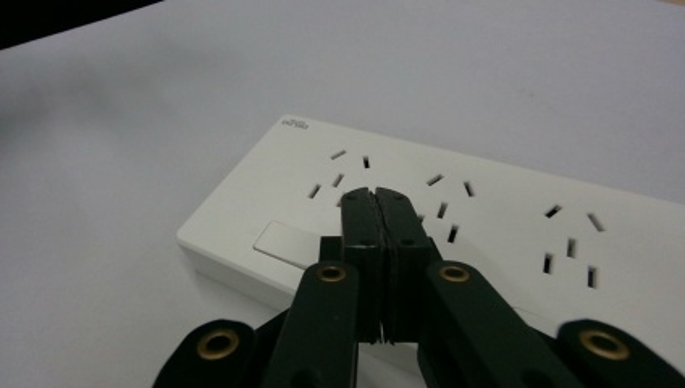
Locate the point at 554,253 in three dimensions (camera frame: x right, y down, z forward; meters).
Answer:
(0.071, 0.020, 0.116)

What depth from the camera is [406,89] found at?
230 millimetres

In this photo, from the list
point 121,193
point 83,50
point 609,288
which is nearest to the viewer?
point 609,288

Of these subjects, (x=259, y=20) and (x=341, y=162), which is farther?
(x=259, y=20)

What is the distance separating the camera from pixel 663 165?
167mm

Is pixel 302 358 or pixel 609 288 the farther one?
pixel 609 288

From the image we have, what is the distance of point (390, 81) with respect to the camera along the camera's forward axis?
239 mm

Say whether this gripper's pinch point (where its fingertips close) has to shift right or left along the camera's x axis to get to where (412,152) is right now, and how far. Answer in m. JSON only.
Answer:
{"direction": "right", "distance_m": 0.022}

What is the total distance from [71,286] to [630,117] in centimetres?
29.3

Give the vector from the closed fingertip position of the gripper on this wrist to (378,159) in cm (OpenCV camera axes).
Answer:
(0.7, -2.2, 4.1)

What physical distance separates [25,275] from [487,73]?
0.918 ft

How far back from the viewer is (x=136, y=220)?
0.18m

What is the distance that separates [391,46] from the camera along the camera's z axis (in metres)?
0.27

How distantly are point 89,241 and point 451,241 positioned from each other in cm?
16.8

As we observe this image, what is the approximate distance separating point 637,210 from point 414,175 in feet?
0.26

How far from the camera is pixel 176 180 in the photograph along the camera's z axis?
0.19 m

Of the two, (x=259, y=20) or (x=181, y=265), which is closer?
(x=181, y=265)

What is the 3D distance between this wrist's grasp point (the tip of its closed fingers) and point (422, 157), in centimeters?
5.2

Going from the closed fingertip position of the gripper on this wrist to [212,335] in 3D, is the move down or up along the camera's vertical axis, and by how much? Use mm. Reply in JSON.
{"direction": "down", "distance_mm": 16}

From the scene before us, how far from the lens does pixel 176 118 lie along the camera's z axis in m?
0.23

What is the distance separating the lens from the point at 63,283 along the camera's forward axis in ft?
0.51

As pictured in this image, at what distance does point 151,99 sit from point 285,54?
10.6 centimetres

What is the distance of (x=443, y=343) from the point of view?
0.06m

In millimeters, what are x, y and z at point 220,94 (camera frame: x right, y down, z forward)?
(-86, -70, 248)

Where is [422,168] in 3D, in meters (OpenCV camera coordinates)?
(0.034, -0.010, 0.148)

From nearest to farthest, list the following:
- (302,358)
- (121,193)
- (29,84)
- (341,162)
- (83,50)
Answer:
(302,358), (341,162), (121,193), (29,84), (83,50)
